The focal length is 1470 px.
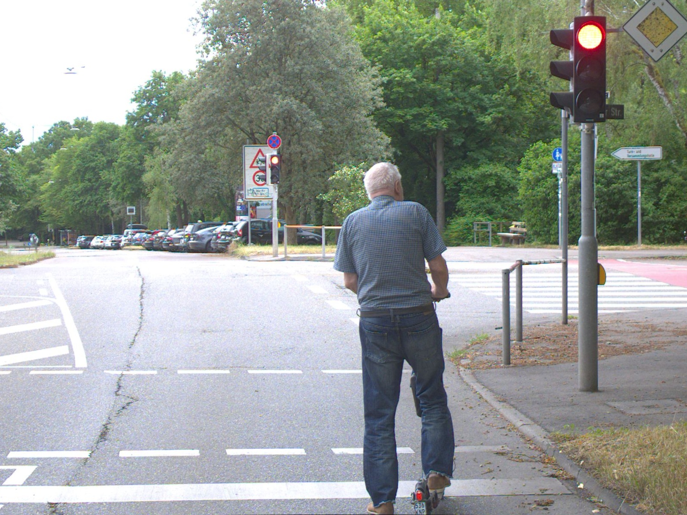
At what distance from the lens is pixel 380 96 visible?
5169 centimetres

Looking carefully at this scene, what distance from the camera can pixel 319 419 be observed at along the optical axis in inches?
443

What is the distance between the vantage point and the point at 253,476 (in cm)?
891

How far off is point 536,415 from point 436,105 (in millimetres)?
49904

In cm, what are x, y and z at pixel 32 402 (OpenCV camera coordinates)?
(-259, 120, 1225)

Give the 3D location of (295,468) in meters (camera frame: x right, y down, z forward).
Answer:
(-0.30, 1.30, 9.16)

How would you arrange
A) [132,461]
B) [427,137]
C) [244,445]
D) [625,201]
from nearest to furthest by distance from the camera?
1. [132,461]
2. [244,445]
3. [625,201]
4. [427,137]

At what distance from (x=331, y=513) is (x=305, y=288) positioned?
18.3 metres

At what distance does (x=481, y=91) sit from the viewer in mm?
61181

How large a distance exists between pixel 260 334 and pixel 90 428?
7.53 m

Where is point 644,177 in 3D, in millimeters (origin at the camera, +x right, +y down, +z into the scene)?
(8908, -2363, 43534)

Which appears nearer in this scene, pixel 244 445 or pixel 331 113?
pixel 244 445

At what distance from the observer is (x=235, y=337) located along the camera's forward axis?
18.0 metres

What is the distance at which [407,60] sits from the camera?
61.2 m

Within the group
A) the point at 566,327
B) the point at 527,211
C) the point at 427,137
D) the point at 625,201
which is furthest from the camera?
the point at 427,137

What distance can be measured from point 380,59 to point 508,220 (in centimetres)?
886

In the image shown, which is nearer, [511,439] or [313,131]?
[511,439]

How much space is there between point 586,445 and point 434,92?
5245 centimetres

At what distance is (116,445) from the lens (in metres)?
10.1

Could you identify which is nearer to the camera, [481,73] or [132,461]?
[132,461]

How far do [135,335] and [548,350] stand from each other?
16.6 feet

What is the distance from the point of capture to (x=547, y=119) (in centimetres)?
6440

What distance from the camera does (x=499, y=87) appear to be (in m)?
62.0
